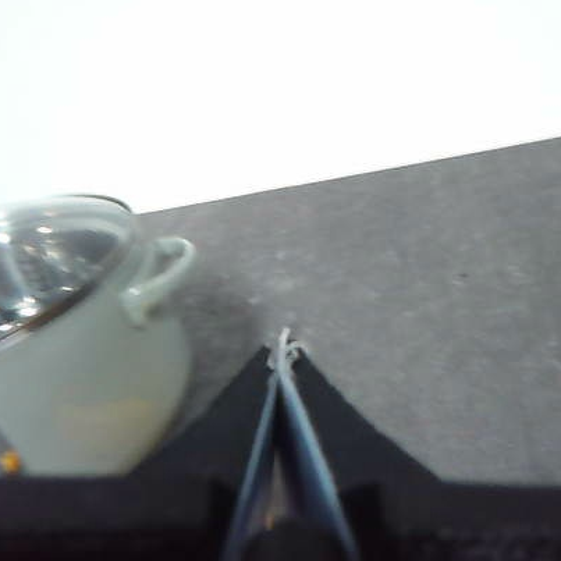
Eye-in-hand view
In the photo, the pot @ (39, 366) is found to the left of the gripper.
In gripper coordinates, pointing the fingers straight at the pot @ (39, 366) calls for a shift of 0.129 meters to the left and 0.112 meters down.
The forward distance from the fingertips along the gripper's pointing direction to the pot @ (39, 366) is 0.171 meters.
